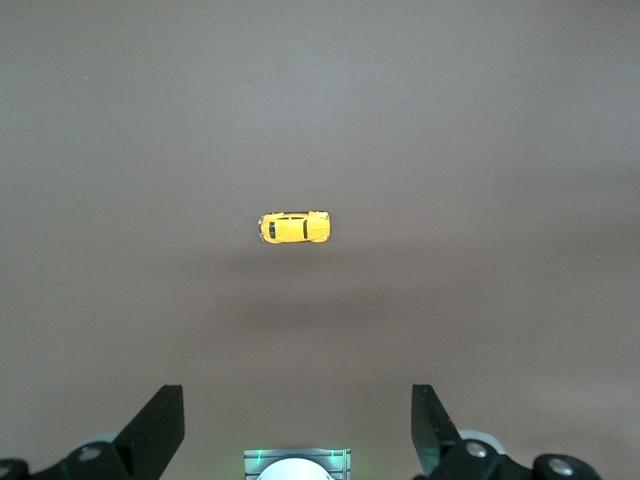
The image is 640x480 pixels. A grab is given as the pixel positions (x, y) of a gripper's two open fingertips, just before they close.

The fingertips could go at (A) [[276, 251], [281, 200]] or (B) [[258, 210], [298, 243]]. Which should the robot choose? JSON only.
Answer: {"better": "A", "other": "slips"}

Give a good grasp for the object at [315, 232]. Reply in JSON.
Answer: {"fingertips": [[293, 206], [295, 244]]}

